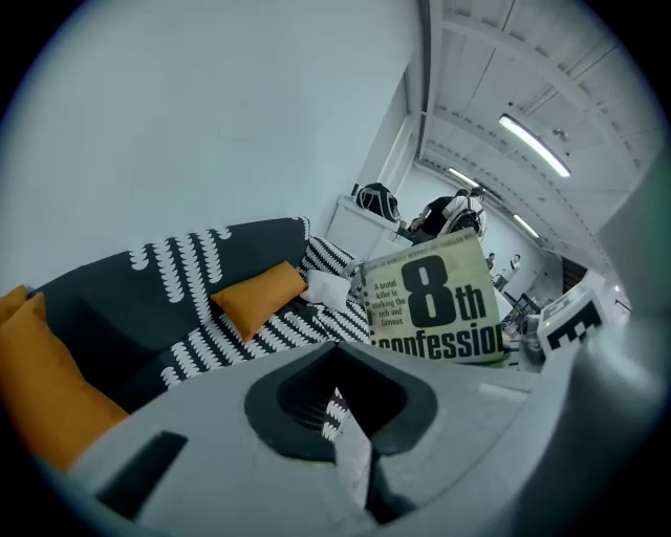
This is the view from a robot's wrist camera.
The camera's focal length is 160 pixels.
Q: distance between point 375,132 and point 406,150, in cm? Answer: 259.4 cm.
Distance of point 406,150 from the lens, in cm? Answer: 290.0 cm.
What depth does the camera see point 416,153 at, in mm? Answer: 3945 mm.
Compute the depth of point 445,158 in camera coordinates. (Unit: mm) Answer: 3342 mm.
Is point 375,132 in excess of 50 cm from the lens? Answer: Yes.
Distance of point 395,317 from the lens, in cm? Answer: 19.6 cm.
